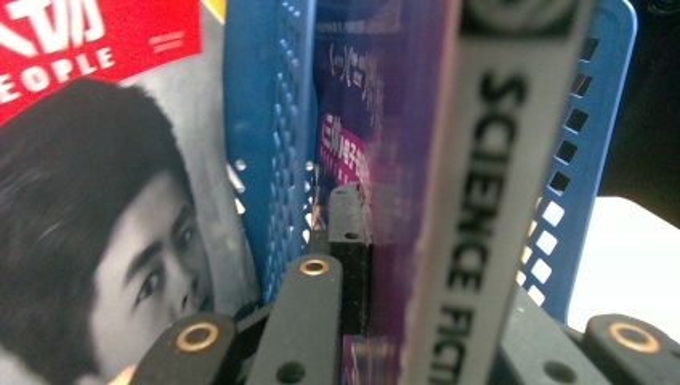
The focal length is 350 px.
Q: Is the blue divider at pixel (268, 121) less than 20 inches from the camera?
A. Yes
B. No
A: A
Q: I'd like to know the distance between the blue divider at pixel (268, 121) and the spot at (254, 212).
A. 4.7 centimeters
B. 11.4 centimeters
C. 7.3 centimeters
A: C
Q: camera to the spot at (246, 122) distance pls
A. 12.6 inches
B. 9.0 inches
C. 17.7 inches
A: B
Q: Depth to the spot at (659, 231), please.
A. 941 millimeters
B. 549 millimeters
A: B
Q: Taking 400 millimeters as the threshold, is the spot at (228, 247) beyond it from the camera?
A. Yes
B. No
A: B
